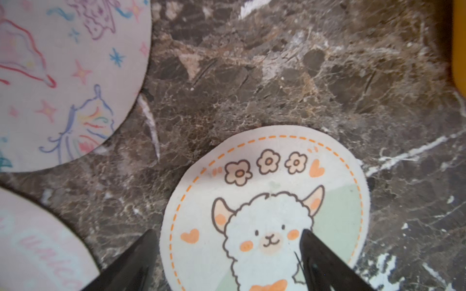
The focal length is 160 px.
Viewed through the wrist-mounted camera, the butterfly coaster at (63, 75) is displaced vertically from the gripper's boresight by 7.9 cm up.
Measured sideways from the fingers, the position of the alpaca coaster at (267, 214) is 3.0 cm to the right.
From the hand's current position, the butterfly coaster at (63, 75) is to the left.
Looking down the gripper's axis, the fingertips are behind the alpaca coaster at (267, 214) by 3.1 cm.
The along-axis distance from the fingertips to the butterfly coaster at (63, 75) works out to 3.7 cm.
